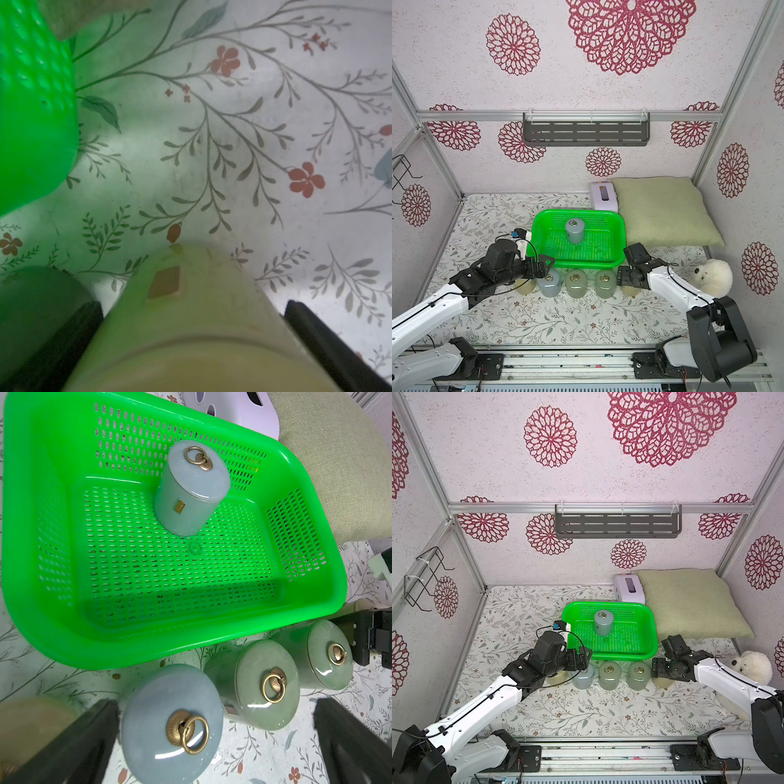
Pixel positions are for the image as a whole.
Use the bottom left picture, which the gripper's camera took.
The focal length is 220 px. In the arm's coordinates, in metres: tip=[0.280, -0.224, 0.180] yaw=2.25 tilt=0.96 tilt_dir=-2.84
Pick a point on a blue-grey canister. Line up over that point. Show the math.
Blue-grey canister: pixel (171, 724)
Spot straight below the gripper: (169, 699)
Error right in the picture ≈ 0.002 m
Error up in the picture ≈ -0.015 m
Picture right, in the arm's axes = (cos(yaw), sin(yaw)) = (cos(2.25), sin(2.25)) = (-0.628, 0.778)
Picture up, in the arm's axes = (-sin(yaw), cos(yaw)) = (-0.778, -0.628)
Move = error right × picture right + error up × picture up = 0.002 × (-0.628, 0.778) + (-0.015) × (-0.778, -0.628) = (0.010, 0.011) m
Target = tip + move = (0.280, -0.224) + (0.010, 0.011) = (0.290, -0.213) m
Distance to move = √(0.010² + 0.011²) = 0.015 m
Lined up to begin with (within 0.02 m)? 0.015 < 0.02, so yes
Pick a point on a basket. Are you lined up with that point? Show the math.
Basket: pixel (161, 644)
Spot straight below the gripper: (169, 699)
Error right in the picture ≈ -0.010 m
Error up in the picture ≈ 0.037 m
Picture right, in the arm's axes = (cos(yaw), sin(yaw)) = (cos(2.25), sin(2.25)) = (-0.628, 0.778)
Picture up, in the arm's axes = (-sin(yaw), cos(yaw)) = (-0.778, -0.628)
Move = error right × picture right + error up × picture up = -0.010 × (-0.628, 0.778) + 0.037 × (-0.778, -0.628) = (-0.023, -0.031) m
Target = tip + move = (0.280, -0.224) + (-0.023, -0.031) = (0.257, -0.255) m
Distance to move = √((-0.023)² + (-0.031)²) = 0.039 m
Lined up (within 0.02 m)? 0.039 ≥ 0.02, so no
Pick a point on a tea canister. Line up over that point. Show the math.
Tea canister: pixel (191, 490)
Spot straight below the gripper: (169, 699)
Error right in the picture ≈ 0.008 m
Error up in the picture ≈ 0.196 m
Picture right, in the arm's axes = (cos(yaw), sin(yaw)) = (cos(2.25), sin(2.25)) = (-0.628, 0.778)
Picture up, in the arm's axes = (-sin(yaw), cos(yaw)) = (-0.778, -0.628)
Move = error right × picture right + error up × picture up = 0.008 × (-0.628, 0.778) + 0.196 × (-0.778, -0.628) = (-0.158, -0.117) m
Target = tip + move = (0.280, -0.224) + (-0.158, -0.117) = (0.122, -0.341) m
Distance to move = √((-0.158)² + (-0.117)²) = 0.197 m
Lined up to begin with (within 0.02 m)? 0.197 ≥ 0.02, so no
